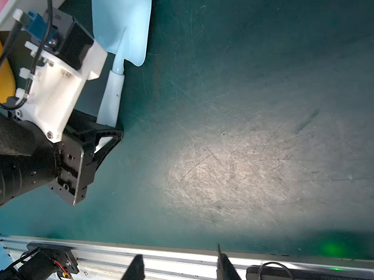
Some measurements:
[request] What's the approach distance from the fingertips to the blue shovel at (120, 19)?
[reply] 18.6 cm.
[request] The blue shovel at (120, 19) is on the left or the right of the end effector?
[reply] Left.
